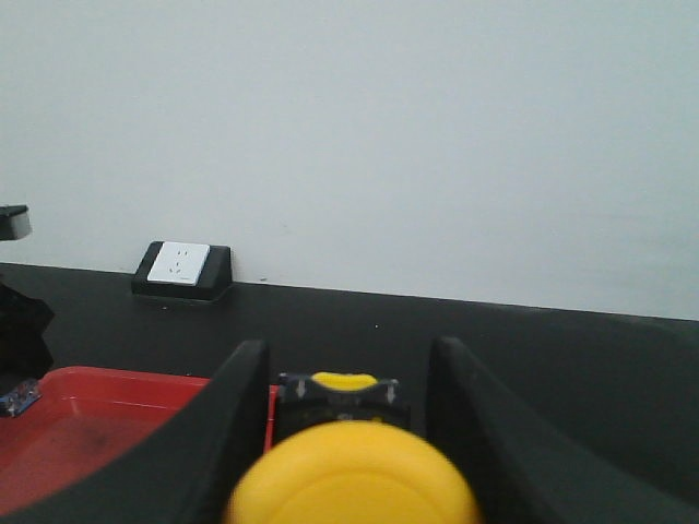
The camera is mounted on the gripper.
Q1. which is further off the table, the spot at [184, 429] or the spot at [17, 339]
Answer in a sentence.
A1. It's the spot at [184, 429].

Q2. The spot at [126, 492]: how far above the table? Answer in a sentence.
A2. It's 33.6 cm up.

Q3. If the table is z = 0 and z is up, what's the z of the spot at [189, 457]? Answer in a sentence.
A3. It's 33.4 cm up.

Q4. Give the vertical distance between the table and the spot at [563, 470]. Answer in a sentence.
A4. It's 33.5 cm up.

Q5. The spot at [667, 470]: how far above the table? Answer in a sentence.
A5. It's 0.0 cm up.

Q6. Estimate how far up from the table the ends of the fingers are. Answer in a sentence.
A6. The drop is 31.7 cm.

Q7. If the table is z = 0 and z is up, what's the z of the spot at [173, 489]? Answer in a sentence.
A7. It's 33.6 cm up.

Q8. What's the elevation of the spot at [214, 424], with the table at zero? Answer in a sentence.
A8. It's 33.3 cm up.

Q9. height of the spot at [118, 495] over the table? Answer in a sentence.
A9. It's 33.6 cm up.

